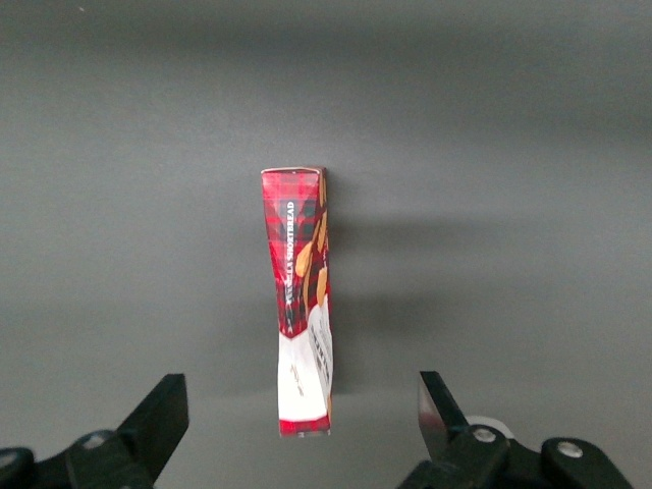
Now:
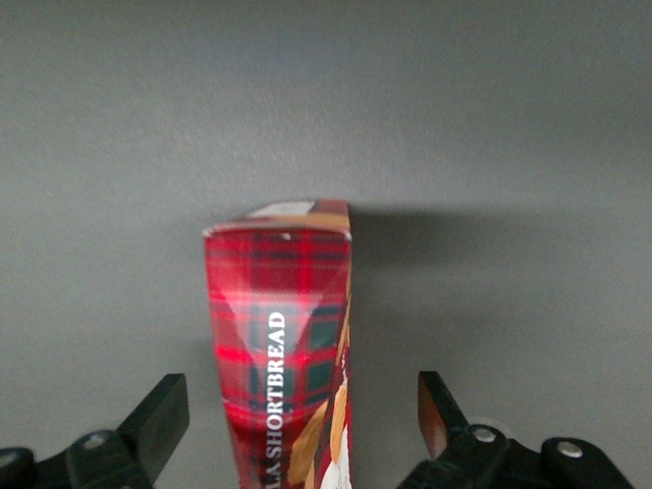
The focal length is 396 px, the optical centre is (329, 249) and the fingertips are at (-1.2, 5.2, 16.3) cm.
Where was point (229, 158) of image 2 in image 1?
[258, 144]
